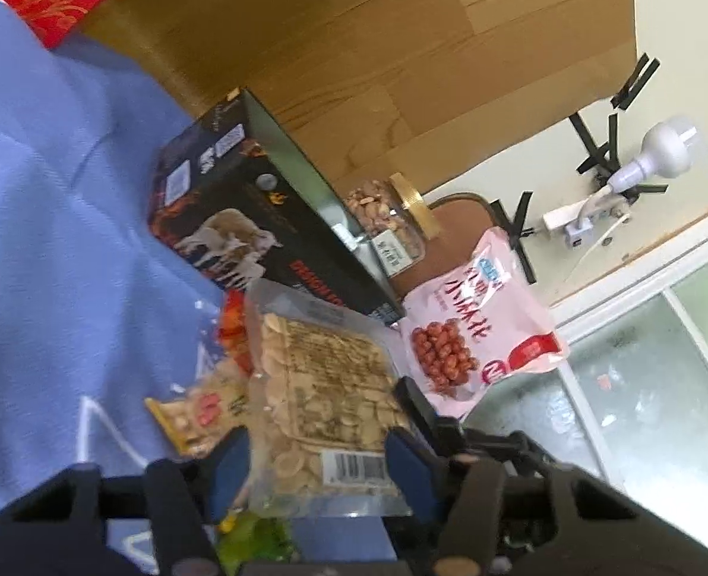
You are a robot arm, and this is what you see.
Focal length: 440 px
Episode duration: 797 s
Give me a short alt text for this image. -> Gripper handling packaged snacks
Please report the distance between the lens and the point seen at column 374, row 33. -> about 39.2 cm
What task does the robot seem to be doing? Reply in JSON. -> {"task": "grasping or moving a clear food packet"}
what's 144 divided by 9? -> 144 divided by 9 is 16.
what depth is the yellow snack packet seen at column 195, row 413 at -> about 17.2 cm
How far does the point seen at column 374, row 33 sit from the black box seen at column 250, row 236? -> about 27.7 cm
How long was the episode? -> The episode lasted 797 s.
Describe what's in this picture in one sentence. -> A black gripper is at a clear packet of pale, flat round pieces, with a black box, a jar of nuts, a pink bag and other snack packets around it on a blue cloth.
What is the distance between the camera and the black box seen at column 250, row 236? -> about 25.7 cm
